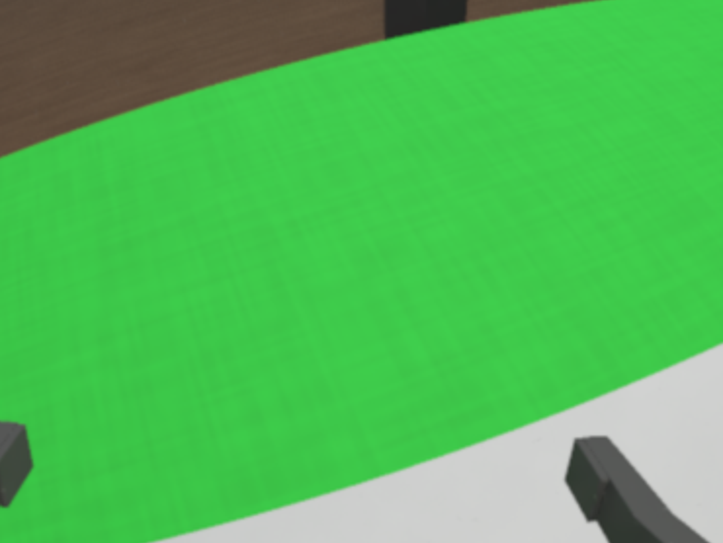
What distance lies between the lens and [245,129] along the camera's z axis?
1.060ft

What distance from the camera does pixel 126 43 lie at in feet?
6.061

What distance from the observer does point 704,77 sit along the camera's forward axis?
356mm

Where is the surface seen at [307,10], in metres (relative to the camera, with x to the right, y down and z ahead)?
(-0.155, -0.813, 1.911)

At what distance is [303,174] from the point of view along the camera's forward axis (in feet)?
0.989

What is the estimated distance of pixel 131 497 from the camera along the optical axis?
20.6 centimetres

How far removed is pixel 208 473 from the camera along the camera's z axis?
0.212 metres

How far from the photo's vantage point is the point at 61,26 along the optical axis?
196.3cm

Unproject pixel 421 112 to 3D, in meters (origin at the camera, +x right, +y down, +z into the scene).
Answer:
(0.031, -0.082, 0.329)

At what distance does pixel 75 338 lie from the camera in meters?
0.247

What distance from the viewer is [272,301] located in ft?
0.843
